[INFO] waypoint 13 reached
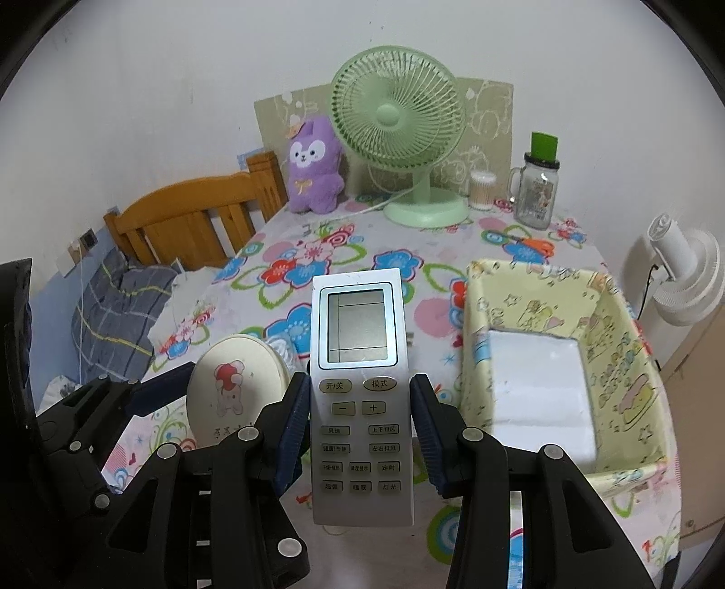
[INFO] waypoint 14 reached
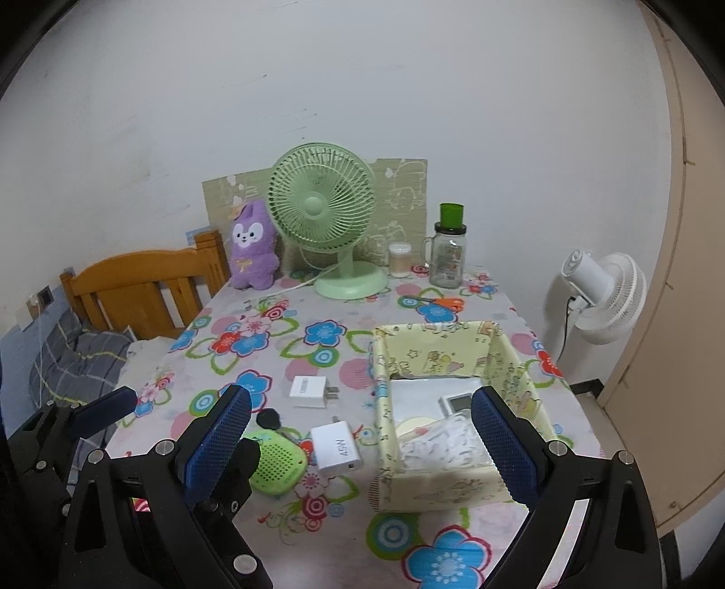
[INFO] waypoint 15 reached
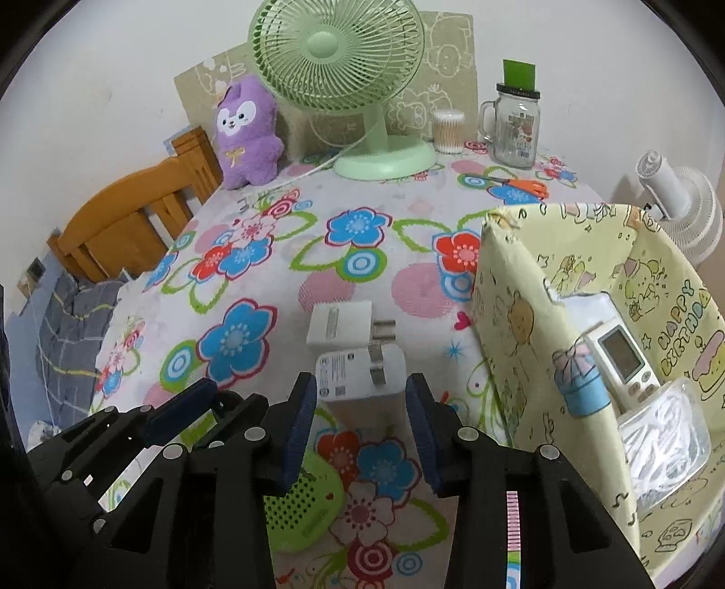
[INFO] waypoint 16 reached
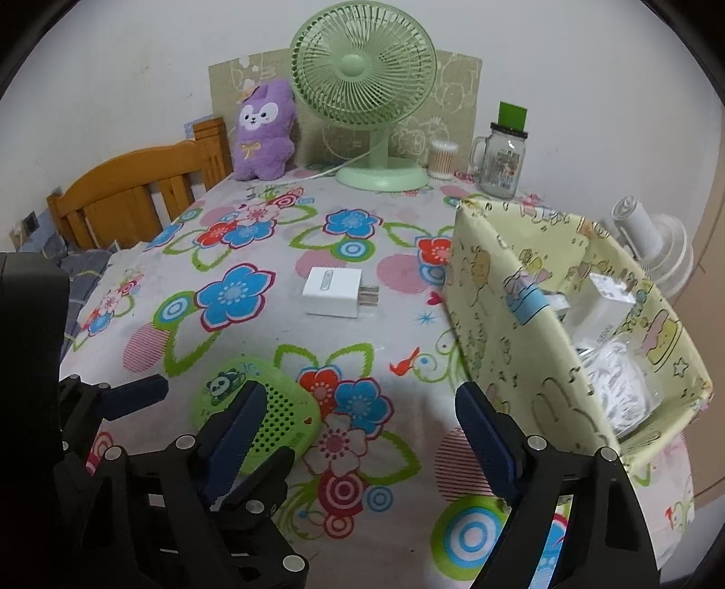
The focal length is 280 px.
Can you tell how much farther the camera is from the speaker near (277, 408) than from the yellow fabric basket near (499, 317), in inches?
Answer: 1 in
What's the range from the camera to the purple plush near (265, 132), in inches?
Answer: 17 in
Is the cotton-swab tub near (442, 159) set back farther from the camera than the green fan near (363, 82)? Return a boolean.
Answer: true
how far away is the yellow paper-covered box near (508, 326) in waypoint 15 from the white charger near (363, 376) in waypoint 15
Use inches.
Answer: 3 in
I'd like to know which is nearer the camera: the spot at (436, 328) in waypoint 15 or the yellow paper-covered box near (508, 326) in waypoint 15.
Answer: the yellow paper-covered box near (508, 326) in waypoint 15
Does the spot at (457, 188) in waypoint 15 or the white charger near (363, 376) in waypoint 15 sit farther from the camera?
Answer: the spot at (457, 188) in waypoint 15
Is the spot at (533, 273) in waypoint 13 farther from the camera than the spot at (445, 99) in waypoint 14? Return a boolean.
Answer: false
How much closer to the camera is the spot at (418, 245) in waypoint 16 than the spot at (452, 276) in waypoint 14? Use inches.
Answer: 11 in
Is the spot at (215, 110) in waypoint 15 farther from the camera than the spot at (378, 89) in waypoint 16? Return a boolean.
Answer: true
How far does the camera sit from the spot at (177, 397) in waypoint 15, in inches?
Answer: 5 in
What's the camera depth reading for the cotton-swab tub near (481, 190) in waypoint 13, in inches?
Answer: 19 in
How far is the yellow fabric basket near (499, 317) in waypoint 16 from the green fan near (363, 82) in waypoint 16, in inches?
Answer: 13 in
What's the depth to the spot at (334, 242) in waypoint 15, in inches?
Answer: 12 in
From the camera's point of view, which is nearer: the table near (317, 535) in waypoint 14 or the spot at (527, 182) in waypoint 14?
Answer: the table near (317, 535) in waypoint 14
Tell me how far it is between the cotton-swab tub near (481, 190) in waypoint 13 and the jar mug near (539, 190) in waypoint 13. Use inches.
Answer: 5 in
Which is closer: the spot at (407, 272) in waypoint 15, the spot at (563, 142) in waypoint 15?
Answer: the spot at (407, 272) in waypoint 15
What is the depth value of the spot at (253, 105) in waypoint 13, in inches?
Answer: 20 in
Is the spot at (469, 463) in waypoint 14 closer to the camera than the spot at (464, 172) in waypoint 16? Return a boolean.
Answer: true
